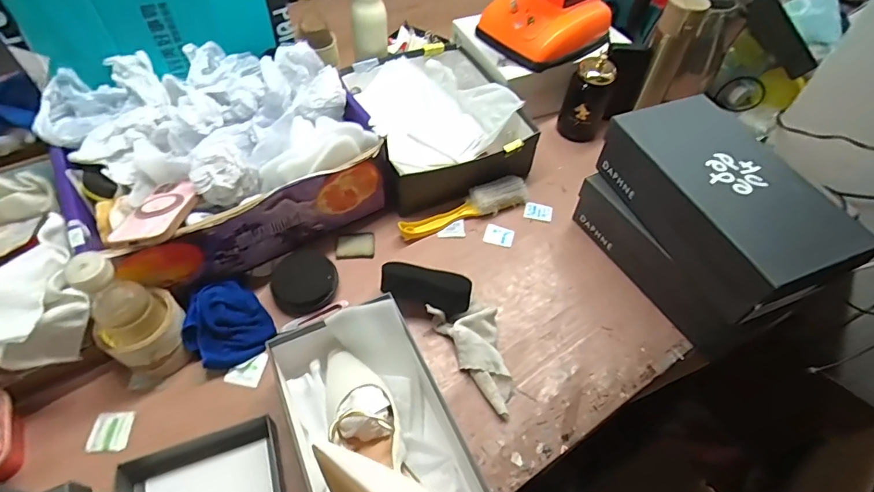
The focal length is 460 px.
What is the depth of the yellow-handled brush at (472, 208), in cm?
75.3
